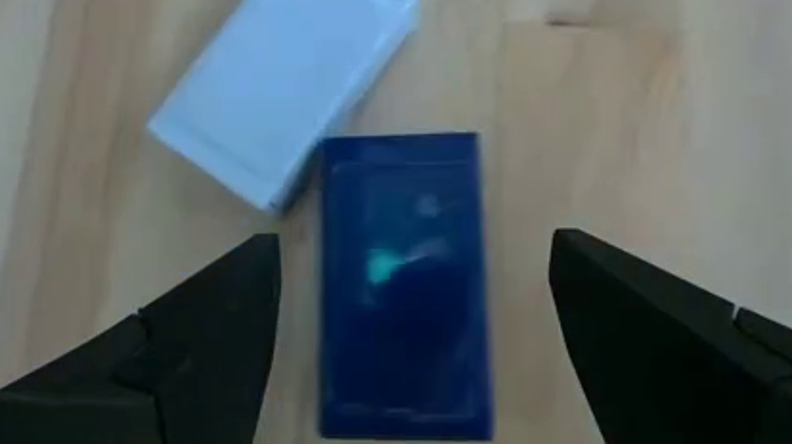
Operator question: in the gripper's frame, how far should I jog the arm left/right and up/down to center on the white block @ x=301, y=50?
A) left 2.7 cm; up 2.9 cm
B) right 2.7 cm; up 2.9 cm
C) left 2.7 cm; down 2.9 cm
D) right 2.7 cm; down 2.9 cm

A

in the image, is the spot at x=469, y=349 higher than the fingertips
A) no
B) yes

A

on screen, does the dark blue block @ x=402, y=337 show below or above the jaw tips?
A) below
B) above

A

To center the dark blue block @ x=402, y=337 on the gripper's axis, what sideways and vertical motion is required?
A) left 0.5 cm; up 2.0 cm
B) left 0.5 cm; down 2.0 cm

B

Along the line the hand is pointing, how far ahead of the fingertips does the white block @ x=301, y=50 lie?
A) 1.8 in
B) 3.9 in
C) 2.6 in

A

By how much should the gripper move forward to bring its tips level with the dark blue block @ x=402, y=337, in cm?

0.8 cm

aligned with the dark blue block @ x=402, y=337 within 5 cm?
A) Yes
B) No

A

